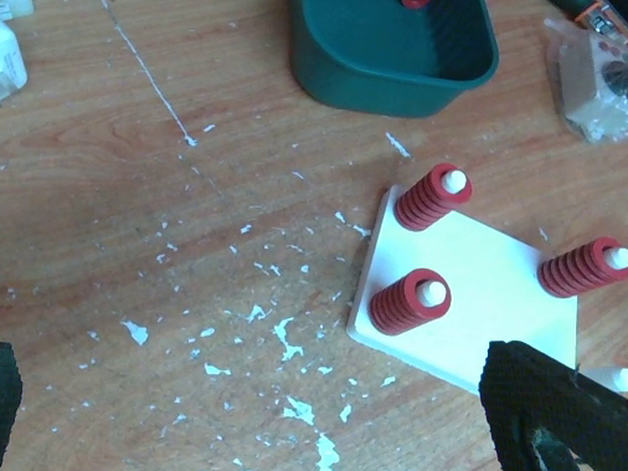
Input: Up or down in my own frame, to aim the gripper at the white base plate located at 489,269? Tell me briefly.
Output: Shift down.
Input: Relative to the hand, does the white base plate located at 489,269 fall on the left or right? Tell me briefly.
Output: I'm going with right.
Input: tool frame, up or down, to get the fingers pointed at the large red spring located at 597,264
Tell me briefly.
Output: Shift down.
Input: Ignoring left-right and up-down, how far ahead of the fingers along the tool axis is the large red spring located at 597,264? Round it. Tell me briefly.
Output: Something like 8 inches.
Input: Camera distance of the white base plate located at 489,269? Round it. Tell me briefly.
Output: Maybe 14 inches.
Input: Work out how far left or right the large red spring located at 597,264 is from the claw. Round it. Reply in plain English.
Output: 9 inches right to line up with the large red spring located at 597,264.
